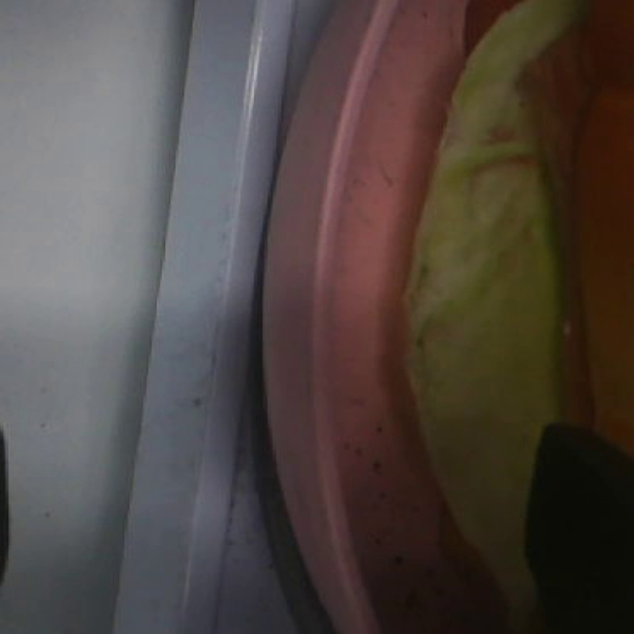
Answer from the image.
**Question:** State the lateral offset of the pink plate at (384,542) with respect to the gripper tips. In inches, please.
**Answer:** 0.8 inches right.

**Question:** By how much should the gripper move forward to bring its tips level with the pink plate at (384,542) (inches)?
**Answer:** About 1.1 inches.

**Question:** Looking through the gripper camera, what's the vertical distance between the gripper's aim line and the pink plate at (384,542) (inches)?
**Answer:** 1.3 inches down.

